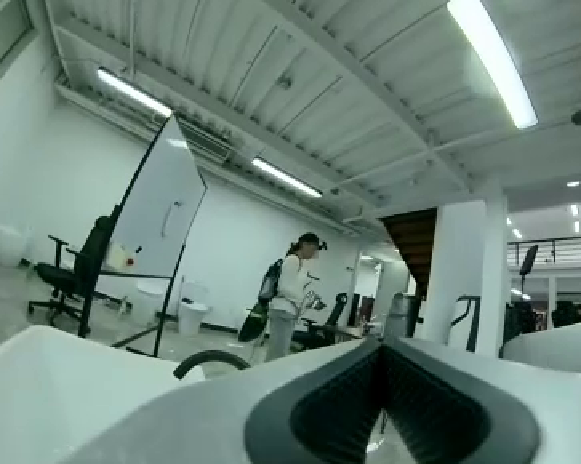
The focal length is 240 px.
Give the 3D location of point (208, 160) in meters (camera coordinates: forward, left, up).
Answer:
(4.064, 1.379, 1.145)

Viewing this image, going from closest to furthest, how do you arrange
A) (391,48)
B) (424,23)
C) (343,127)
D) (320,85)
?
(424,23) < (391,48) < (320,85) < (343,127)

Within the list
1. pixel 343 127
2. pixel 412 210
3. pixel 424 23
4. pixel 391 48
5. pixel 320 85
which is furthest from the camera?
pixel 412 210

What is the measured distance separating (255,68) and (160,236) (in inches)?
72.08

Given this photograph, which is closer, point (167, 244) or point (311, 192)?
point (167, 244)

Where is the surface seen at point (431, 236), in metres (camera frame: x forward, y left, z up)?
(3.713, -2.417, -0.086)

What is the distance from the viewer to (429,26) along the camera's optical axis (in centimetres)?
120.2

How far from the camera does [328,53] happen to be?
1.606 meters

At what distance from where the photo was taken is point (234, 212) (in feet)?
15.055

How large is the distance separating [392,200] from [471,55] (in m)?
2.832

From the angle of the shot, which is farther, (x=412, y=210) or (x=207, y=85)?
(x=412, y=210)

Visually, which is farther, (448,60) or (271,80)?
(271,80)

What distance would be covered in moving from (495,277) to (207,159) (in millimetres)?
4423

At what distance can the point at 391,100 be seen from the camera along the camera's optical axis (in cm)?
188.6

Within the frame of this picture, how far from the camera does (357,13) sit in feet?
4.500

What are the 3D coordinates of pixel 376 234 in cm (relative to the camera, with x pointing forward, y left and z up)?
(490.2, -180.5, -5.8)

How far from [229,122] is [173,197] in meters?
1.695

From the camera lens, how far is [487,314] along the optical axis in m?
1.829

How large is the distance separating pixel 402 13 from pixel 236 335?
478.2 cm

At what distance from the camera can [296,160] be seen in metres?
3.389

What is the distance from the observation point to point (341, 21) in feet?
4.879

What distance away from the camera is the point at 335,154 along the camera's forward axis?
3265 mm

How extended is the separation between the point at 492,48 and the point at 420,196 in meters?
2.569
